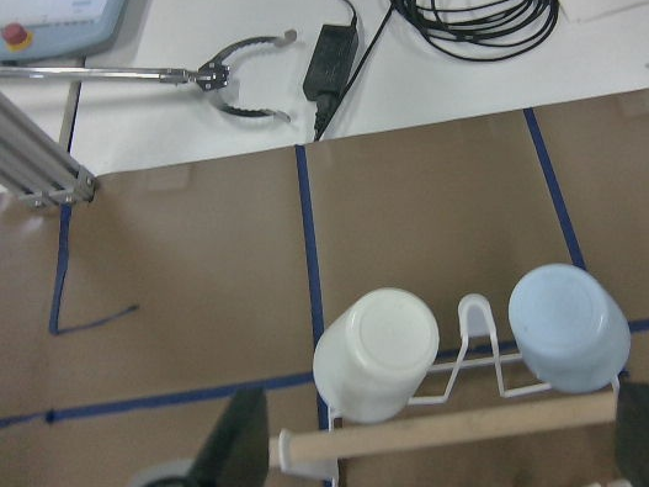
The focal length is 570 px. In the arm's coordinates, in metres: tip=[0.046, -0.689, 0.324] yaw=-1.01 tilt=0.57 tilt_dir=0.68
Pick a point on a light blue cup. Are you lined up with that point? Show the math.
Light blue cup: pixel (570, 329)
Spot straight below the gripper: (449, 445)
Gap right in the image ≈ 0.083 m
Gap up in the image ≈ 0.062 m
Image right, in the arm's axes = (cos(yaw), sin(yaw)) = (cos(-1.01), sin(-1.01)) = (0.532, -0.847)
Image up, in the arm's axes = (-sin(yaw), cos(yaw)) = (0.847, 0.532)
Move = gap right * image right + gap up * image up = 0.083 * (0.532, -0.847) + 0.062 * (0.847, 0.532) = (0.097, -0.037) m
Goal = tip + move = (0.046, -0.689) + (0.097, -0.037) = (0.143, -0.726) m
Distance to move = sqrt(0.097^2 + (-0.037)^2) = 0.104 m
Lined up (within 0.02 m)? 0.104 >= 0.02, so no
